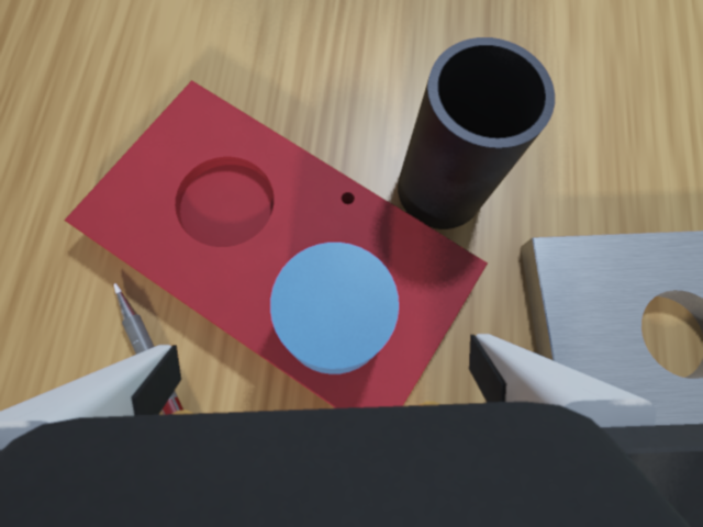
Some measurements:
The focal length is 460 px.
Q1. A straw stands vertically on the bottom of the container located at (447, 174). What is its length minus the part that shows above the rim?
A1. 6.5 cm

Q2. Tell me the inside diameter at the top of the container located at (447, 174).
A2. 3.5 cm

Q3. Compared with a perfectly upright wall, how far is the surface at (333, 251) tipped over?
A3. 90 deg

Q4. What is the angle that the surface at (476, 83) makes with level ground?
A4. 90 deg

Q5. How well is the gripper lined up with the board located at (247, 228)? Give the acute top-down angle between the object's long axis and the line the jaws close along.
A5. 35 deg

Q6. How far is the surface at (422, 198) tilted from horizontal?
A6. 90 deg

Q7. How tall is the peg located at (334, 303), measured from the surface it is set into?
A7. 3.4 cm

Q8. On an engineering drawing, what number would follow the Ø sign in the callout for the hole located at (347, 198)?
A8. 0.6 cm

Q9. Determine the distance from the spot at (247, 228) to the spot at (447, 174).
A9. 8.6 cm

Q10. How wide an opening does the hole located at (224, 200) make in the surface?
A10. 4.1 cm

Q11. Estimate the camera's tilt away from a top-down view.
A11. 16 deg

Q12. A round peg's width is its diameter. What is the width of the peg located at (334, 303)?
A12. 4.1 cm

